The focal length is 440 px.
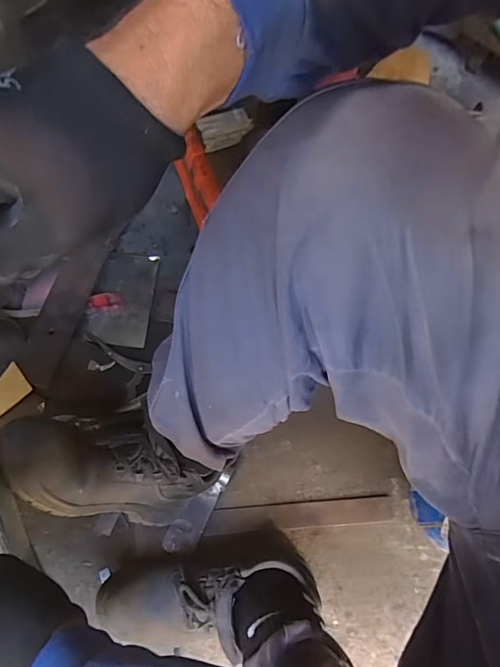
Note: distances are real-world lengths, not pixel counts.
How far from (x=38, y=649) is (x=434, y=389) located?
0.315 meters

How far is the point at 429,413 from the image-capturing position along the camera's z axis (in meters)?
0.363

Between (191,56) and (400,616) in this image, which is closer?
(191,56)

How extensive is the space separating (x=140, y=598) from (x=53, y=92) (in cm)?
55.0

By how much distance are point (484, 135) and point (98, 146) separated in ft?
0.695

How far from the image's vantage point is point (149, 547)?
618mm

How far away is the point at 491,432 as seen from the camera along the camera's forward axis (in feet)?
1.178

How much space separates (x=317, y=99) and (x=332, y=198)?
62 millimetres

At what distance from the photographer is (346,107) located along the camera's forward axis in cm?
26.8

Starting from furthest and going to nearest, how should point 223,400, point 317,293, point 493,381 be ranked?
point 223,400
point 493,381
point 317,293

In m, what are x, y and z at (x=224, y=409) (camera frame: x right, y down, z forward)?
(-0.027, 0.075, 0.395)

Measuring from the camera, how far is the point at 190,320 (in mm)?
364

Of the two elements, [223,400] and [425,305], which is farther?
[223,400]

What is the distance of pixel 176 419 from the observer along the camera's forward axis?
42.0cm

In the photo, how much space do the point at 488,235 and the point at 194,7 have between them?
0.194 metres

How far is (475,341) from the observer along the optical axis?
12.52 inches

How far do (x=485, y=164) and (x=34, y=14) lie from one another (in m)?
1.109

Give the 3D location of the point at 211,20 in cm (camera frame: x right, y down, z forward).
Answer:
(-2.0, -12.8, 21.1)

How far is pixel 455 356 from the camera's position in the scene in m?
0.321

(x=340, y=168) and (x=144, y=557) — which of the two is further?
(x=144, y=557)

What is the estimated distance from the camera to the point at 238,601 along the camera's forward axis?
19.27 inches

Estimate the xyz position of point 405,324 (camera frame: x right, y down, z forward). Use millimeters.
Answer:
(97, 1, 306)

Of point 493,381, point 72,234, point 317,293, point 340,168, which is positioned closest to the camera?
point 72,234
